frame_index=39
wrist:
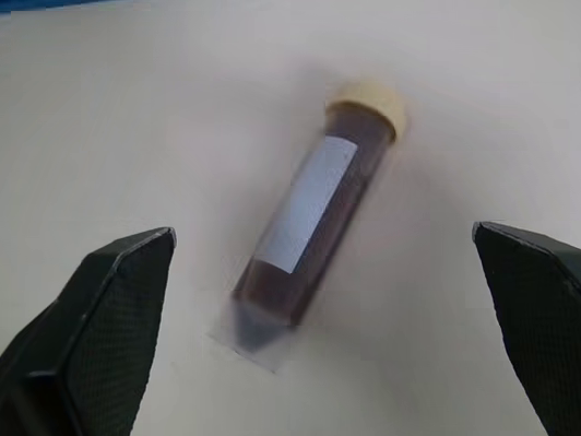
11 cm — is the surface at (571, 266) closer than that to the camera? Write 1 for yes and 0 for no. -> 1
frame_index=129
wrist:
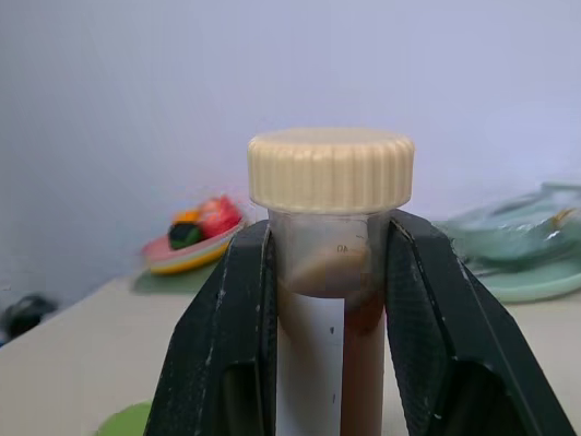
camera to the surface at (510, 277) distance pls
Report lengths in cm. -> ~39.2 cm.
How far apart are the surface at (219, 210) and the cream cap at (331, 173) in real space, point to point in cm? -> ~68.4 cm.
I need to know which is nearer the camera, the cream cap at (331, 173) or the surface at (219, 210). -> The cream cap at (331, 173).
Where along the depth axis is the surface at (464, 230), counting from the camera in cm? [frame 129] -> ~42.2 cm.
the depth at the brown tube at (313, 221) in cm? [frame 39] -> ~16.0 cm.
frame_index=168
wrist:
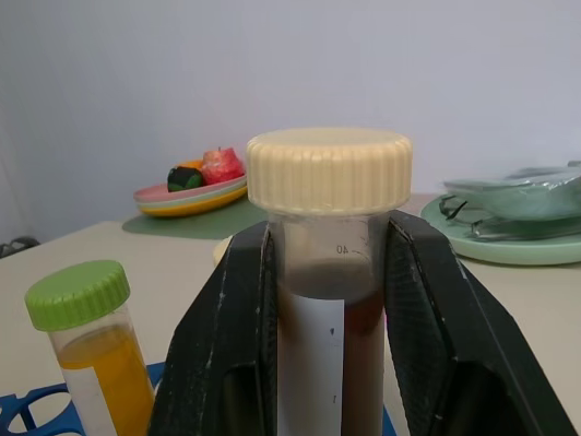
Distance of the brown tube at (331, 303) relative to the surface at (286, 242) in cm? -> ~1.5 cm.
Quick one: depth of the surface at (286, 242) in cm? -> ~8.4 cm.
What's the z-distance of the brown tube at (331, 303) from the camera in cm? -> ~8.4 cm.
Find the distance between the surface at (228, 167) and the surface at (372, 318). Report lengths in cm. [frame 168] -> ~65.6 cm.
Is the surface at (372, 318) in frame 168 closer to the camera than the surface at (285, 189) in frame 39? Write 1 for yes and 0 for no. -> 1
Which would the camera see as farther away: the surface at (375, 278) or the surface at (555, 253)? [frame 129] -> The surface at (555, 253).
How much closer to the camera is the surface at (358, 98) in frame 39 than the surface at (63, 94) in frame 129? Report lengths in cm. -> 70.4 cm.
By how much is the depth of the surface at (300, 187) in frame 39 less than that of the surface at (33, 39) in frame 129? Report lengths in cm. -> 68.7 cm.
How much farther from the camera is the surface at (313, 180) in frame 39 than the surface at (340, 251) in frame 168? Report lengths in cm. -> 8.5 cm.
